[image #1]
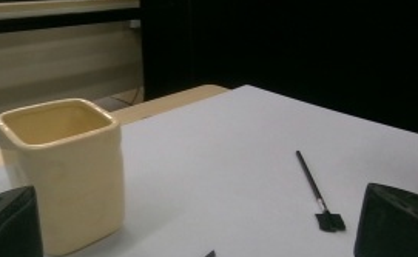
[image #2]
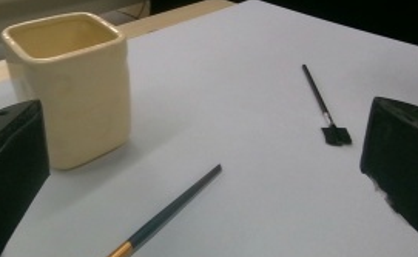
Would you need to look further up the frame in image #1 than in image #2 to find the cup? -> no
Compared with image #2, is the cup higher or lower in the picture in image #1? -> lower
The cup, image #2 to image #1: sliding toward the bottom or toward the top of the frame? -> toward the bottom
